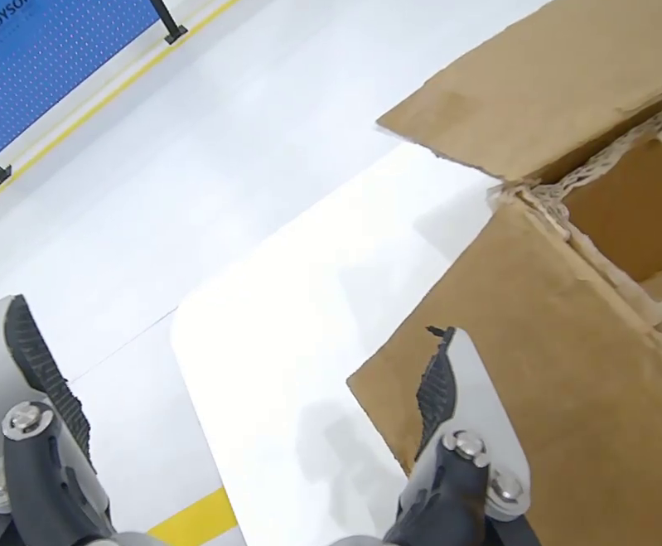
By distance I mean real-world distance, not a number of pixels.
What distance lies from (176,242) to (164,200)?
0.26m

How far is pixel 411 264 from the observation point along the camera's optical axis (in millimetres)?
341

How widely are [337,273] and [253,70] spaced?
5.968 ft

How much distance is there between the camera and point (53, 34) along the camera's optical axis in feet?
6.49

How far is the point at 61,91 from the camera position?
2.14 metres

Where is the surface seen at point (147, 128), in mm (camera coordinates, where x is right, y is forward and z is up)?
(-910, 1909, 740)

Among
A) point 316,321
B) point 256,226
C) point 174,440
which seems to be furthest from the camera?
point 256,226

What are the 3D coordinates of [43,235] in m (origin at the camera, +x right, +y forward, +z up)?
(-1.399, 1.722, 0.202)

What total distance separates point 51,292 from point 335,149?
129.6 centimetres

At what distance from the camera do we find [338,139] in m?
1.48

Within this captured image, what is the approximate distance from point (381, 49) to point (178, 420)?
1.56 meters

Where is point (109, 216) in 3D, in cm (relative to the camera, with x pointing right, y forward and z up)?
(-97.6, 164.2, 26.4)

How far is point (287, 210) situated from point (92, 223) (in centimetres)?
96.8

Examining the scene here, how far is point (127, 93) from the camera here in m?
2.16

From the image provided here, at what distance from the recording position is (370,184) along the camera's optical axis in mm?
397

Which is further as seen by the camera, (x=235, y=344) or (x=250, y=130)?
(x=250, y=130)

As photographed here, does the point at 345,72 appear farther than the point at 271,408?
Yes

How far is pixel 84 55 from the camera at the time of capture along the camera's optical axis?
6.963 ft

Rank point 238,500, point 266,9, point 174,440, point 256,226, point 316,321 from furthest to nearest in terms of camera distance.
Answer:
point 266,9
point 256,226
point 174,440
point 316,321
point 238,500

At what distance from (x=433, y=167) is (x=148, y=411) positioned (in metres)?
1.13

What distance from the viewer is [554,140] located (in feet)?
0.52

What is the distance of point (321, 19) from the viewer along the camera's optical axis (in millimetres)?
1920
